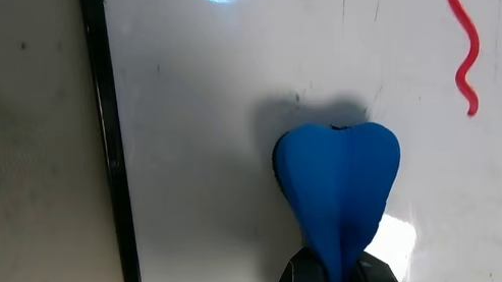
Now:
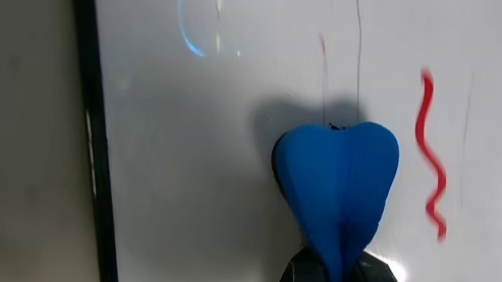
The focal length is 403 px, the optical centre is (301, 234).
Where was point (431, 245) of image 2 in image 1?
[460, 121]
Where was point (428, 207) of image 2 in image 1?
[459, 78]
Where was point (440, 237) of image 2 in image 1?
[471, 112]
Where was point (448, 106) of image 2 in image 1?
out of view
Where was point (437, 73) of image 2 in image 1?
out of view
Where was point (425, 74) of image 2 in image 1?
out of view
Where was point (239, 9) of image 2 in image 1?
out of view
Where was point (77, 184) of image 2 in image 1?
[71, 42]
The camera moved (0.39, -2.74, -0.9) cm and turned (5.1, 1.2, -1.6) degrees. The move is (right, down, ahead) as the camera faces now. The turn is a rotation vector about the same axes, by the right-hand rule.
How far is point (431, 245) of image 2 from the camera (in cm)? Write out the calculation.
Same point in image 1: (460, 121)
Lens distortion: small
Without the rotation = (460, 121) rotated by (-5.1, -1.2, 1.6) degrees = (450, 164)
Disparity in y = 164 - 245 = -81 px
Pixels from centre = 164 - 234 = -70 px
Depth = (focal length × move down - pixels from centre × move ahead) / disparity = (403 × (-2.74) - (-70) × (-0.9)) / (-81) = (-1104.22 - 63) / (-81) = -1167.22 / (-81) = 14.4 cm
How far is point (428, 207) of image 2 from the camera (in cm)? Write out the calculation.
Same point in image 1: (459, 78)
Lens distortion: small
Without the rotation = (459, 78) rotated by (-5.1, -1.2, 1.6) degrees = (449, 123)
Disparity in y = 123 - 207 = -84 px
Pixels from centre = 123 - 234 = -111 px
Depth = (focal length × move down - pixels from centre × move ahead) / disparity = (403 × (-2.74) - (-111) × (-0.9)) / (-84) = (-1104.22 - 99.9) / (-84) = -1204.12 / (-84) = 14.3 cm
